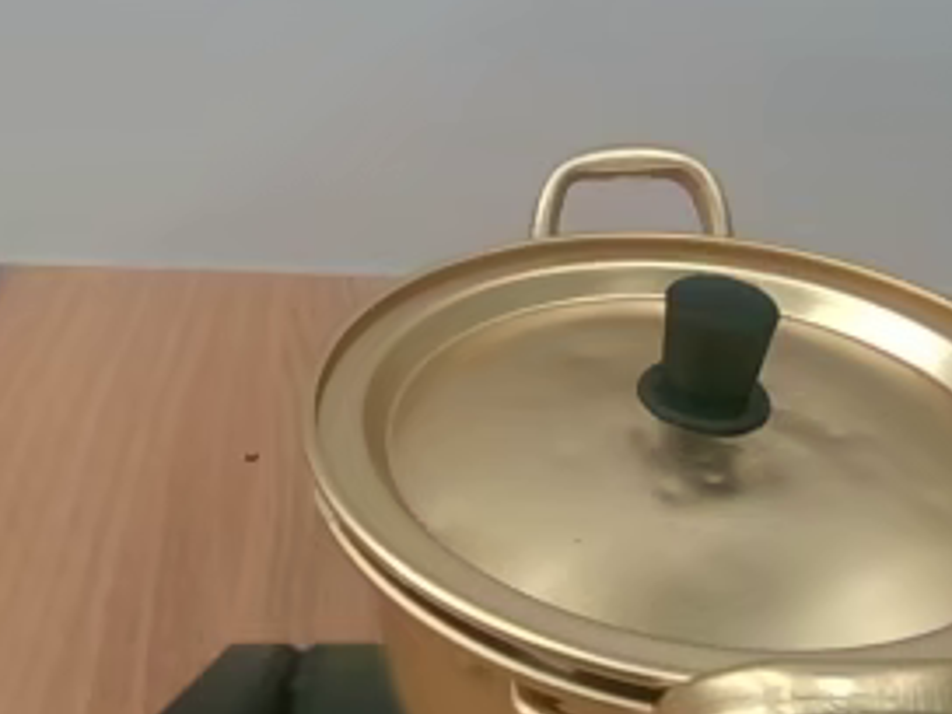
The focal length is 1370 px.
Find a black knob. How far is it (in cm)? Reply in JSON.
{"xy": [719, 327], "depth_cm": 27.2}
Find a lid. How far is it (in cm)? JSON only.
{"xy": [663, 460], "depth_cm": 27.2}
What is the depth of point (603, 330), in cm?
32.8
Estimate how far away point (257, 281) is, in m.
0.497
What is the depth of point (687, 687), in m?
0.206
